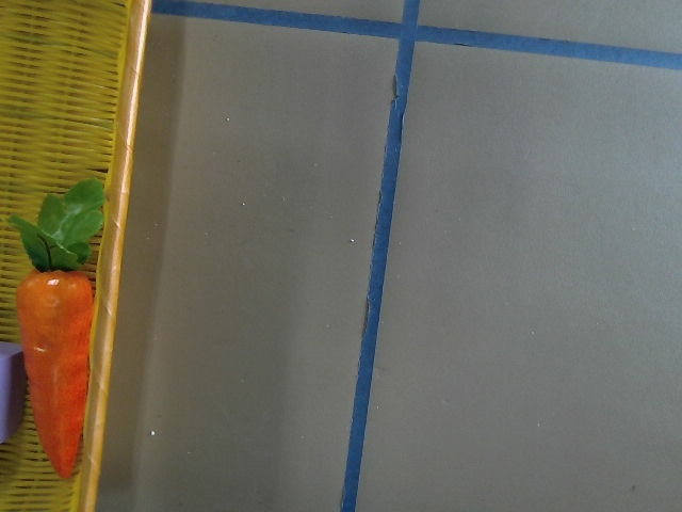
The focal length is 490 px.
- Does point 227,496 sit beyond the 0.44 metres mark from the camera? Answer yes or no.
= No
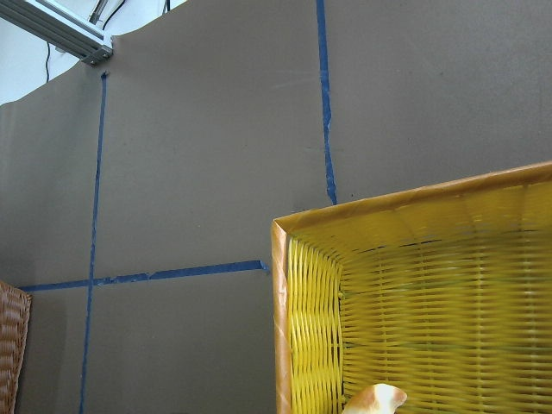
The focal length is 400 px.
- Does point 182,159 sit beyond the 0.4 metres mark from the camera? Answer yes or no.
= Yes
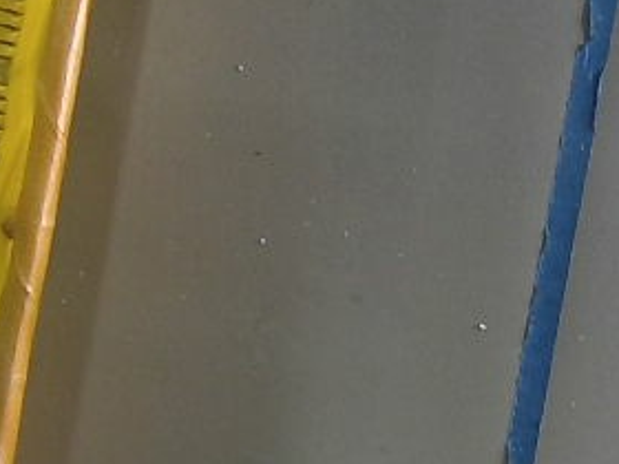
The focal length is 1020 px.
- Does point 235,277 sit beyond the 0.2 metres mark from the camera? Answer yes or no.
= Yes
